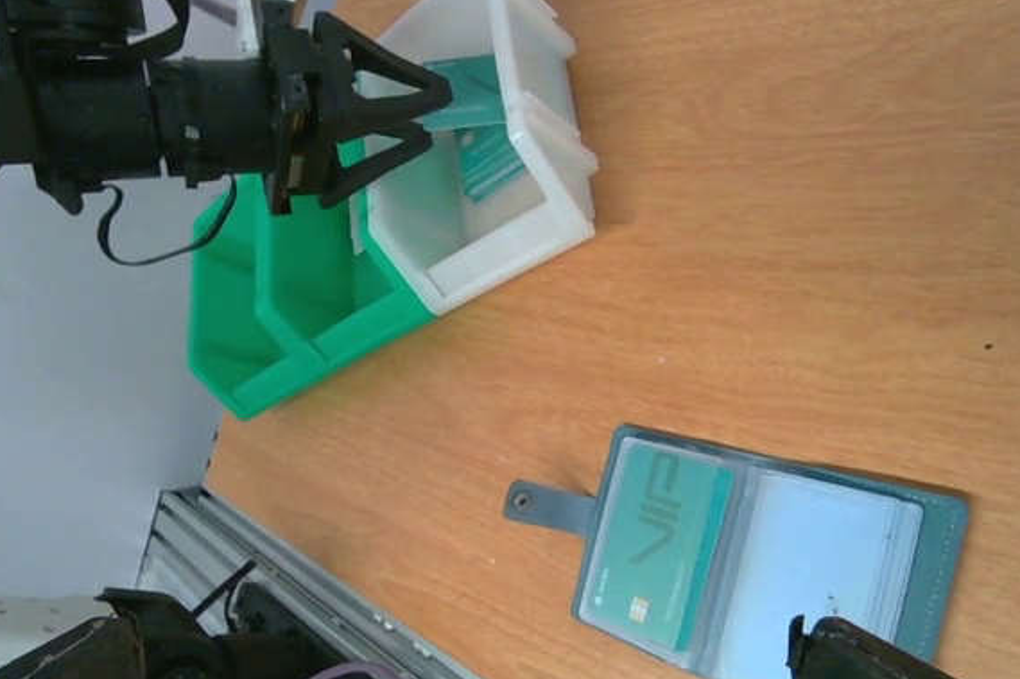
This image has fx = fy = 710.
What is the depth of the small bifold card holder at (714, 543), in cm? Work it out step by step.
Actual size ≈ 15.4 cm
Opposite edges: (584, 546), (942, 622)
Size in the image = √((942 − 584)² + (622 − 546)²) = 366 px
Depth = focal length × actual size / size in the image = 710 × 15.4 / 366 = 29.9 cm
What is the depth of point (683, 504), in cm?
32.6
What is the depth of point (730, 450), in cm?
32.5
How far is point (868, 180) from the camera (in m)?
0.305
